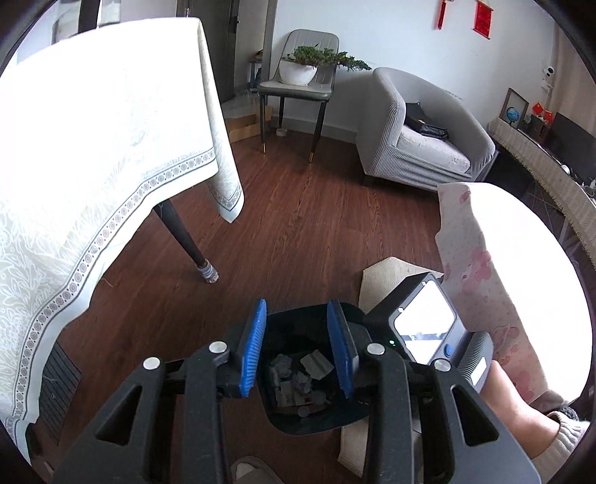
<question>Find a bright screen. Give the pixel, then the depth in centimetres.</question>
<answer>column 425, row 324, 15 centimetres</answer>
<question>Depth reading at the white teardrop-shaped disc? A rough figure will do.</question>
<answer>Not in the image</answer>
